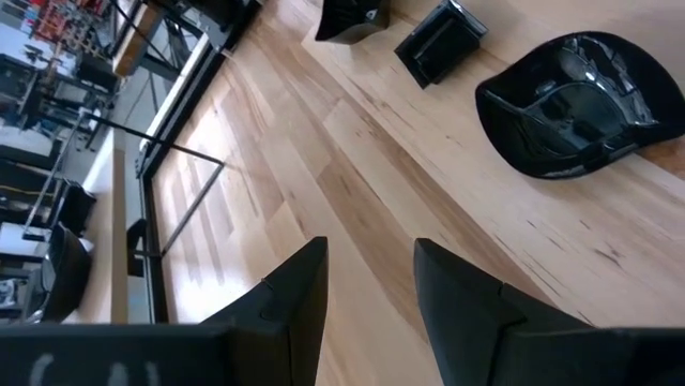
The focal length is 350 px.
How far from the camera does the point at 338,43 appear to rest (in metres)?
0.41

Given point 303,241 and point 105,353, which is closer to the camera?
point 105,353

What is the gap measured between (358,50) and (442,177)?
19.4 cm

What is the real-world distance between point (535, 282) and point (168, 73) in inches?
72.57

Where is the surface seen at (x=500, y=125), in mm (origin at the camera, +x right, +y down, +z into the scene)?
(101, -46, 225)

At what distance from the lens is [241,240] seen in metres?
0.43

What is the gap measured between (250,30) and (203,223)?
0.34 metres

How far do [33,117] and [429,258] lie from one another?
16.541 ft

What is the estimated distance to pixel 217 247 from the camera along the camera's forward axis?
466mm

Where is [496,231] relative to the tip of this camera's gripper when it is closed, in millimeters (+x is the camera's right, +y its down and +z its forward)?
(90, 4, 120)

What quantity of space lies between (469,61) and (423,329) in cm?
21.1

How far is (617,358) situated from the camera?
0.04 metres

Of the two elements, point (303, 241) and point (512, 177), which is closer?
point (512, 177)

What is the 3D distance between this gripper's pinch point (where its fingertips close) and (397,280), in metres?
0.17

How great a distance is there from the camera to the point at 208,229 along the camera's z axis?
0.50 metres

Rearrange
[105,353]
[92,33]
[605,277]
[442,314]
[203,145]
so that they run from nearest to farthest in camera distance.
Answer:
[105,353]
[442,314]
[605,277]
[203,145]
[92,33]

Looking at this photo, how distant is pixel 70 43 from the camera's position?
11.919 ft

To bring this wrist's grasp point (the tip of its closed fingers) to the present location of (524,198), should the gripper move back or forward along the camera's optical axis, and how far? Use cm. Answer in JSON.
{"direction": "forward", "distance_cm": 11.3}

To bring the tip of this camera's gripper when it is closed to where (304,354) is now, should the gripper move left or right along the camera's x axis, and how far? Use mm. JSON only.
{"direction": "left", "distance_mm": 18}

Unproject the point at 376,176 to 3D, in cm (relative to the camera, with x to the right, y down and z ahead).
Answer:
(2.8, -1.8, 31.2)

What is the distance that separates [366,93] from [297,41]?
7.42 inches

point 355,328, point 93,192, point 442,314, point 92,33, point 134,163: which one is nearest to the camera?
point 442,314

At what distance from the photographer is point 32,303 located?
1.005 ft

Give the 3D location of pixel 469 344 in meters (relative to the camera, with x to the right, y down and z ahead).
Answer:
(0.026, 0.031, 0.071)

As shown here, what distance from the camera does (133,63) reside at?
143.4 cm

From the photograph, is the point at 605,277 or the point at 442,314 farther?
the point at 605,277

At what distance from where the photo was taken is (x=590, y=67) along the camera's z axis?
19.2cm
